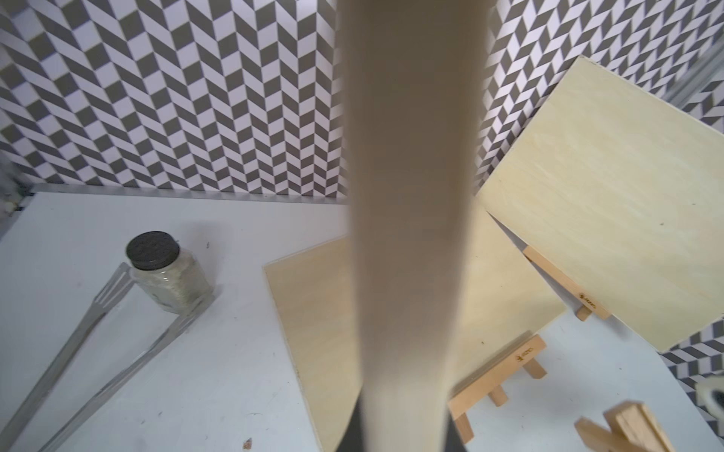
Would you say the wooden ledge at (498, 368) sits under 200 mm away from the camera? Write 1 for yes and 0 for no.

0

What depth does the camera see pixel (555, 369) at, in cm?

47.1 cm

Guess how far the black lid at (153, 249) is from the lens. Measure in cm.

30.0 cm

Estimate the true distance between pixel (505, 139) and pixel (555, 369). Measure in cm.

45.5 cm

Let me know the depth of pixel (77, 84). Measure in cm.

35.0 cm

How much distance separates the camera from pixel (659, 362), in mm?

543 mm

